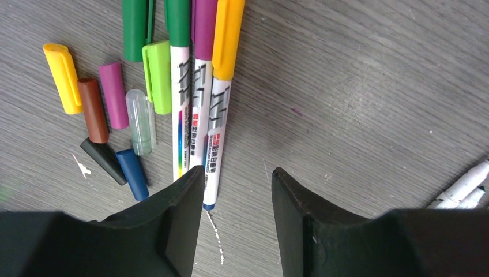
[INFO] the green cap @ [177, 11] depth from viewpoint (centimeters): 11.9
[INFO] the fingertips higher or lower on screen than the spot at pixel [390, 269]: higher
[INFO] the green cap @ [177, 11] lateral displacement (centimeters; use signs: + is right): -2.8
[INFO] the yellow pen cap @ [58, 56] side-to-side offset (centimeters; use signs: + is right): -10.1
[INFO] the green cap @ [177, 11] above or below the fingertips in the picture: above
